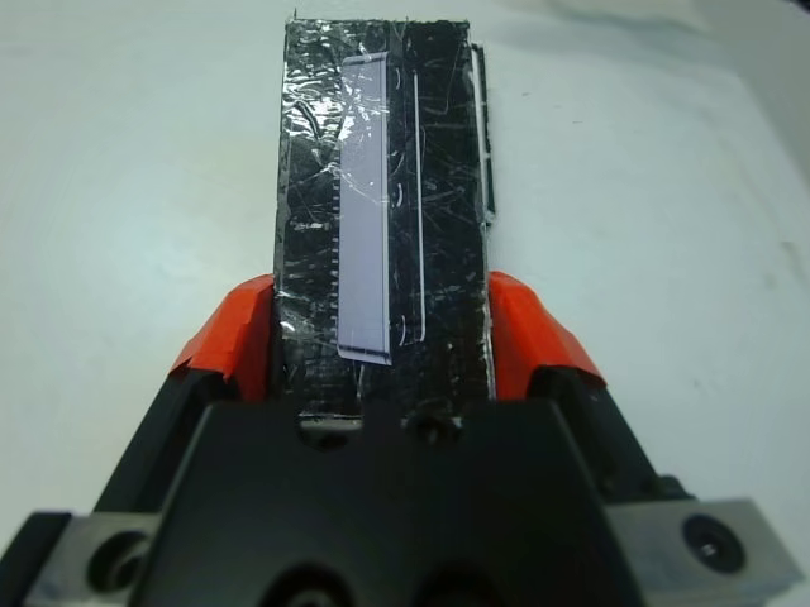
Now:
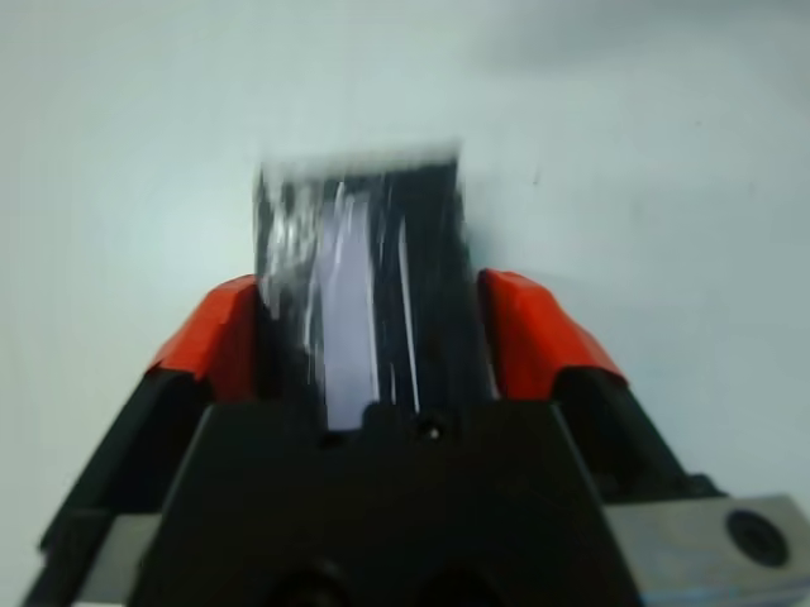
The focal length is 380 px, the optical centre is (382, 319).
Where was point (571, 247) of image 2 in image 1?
[539, 132]
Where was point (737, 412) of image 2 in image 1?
[623, 219]
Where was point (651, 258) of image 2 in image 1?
[581, 148]
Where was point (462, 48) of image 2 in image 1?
[491, 42]
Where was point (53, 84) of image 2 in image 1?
out of view
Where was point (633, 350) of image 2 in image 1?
[568, 181]
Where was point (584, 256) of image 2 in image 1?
[546, 137]
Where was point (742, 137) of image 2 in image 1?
[635, 117]
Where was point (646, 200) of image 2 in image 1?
[581, 126]
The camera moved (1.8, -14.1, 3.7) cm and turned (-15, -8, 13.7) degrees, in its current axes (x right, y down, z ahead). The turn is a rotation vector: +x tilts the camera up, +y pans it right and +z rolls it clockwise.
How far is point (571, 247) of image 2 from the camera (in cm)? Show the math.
Match in image 1: (539, 132)
Lens distortion: small
Without the rotation = (539, 132) rotated by (15, 8, -13.7) degrees = (569, -87)
Parallax in y = -87 − 247 = -334 px
Pixels from centre = -87 − 319 = -406 px
Depth = (focal length × move down − pixels from centre × move ahead) ÷ parallax = (380 × (-14.1) − (-406) × 3.7) ÷ (-334) = (-5358 − (-1502.2)) ÷ (-334) = -3855.8 ÷ (-334) = 11.5 cm
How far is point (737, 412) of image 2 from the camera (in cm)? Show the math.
Match in image 1: (623, 219)
Lens distortion: small
Without the rotation = (623, 219) rotated by (15, 8, -13.7) degrees = (695, 3)
Parallax in y = 3 − 412 = -409 px
Pixels from centre = 3 − 319 = -316 px
Depth = (focal length × move down − pixels from centre × move ahead) ÷ parallax = (380 × (-14.1) − (-316) × 3.7) ÷ (-409) = (-5358 − (-1169.2)) ÷ (-409) = -4188.8 ÷ (-409) = 10.2 cm
